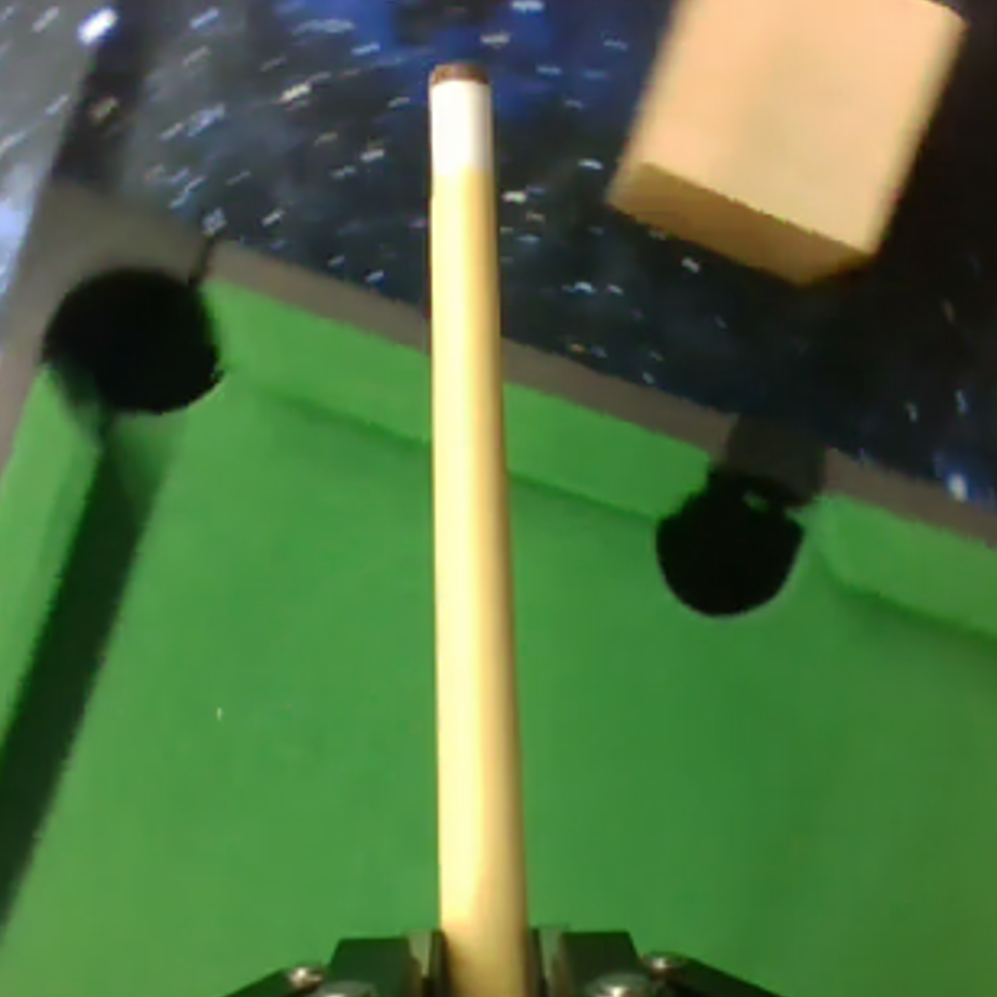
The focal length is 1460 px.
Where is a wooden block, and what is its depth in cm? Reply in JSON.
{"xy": [800, 73], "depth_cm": 34.1}
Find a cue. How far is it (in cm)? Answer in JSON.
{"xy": [482, 875], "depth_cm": 16.9}
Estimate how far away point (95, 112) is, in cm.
39.0
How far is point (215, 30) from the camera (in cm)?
39.1
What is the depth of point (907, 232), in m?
0.404
